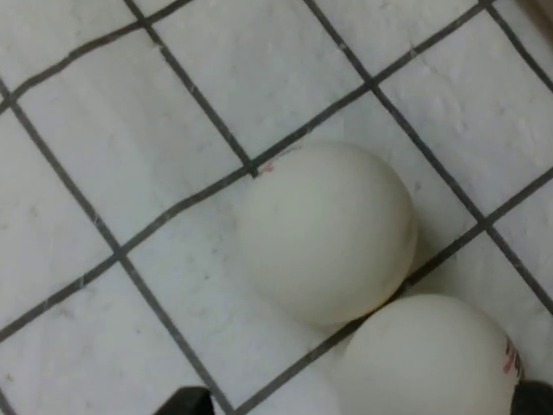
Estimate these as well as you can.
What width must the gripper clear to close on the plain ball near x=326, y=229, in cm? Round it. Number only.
4
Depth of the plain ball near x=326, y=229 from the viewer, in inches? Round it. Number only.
6
